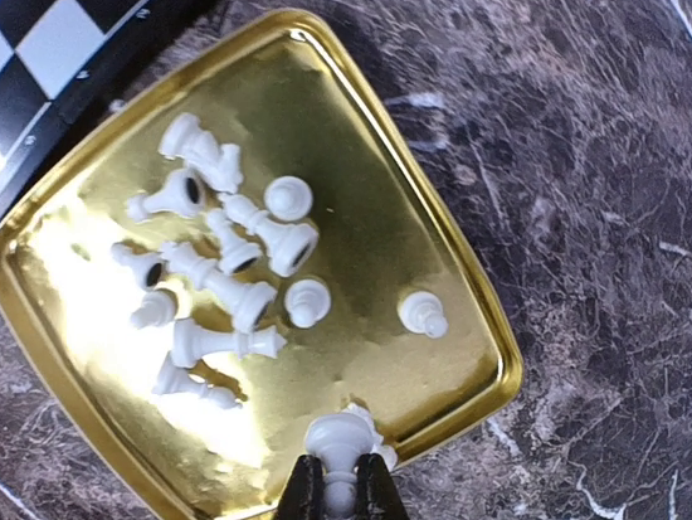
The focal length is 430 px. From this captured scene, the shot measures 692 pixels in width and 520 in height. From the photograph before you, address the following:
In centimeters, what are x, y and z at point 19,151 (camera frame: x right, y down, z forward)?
(-12.7, -4.2, 13.1)

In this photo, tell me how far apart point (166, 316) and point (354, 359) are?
0.074 meters

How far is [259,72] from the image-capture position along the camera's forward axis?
144 mm

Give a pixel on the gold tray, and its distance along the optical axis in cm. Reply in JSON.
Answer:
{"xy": [501, 354], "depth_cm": 16.8}

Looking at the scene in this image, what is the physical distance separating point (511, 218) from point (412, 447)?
101mm

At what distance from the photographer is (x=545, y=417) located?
0.586 feet

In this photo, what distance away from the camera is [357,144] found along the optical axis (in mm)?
151

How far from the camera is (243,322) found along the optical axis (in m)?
0.142

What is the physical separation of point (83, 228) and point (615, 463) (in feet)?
0.939

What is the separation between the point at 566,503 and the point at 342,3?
0.871 feet

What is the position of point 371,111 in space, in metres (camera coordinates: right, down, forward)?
(0.009, -0.053, 0.148)

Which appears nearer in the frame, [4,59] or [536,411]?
[4,59]

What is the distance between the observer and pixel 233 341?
149mm

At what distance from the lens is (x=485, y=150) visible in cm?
15.6

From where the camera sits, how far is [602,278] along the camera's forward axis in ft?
0.550

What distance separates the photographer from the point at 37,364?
0.485ft
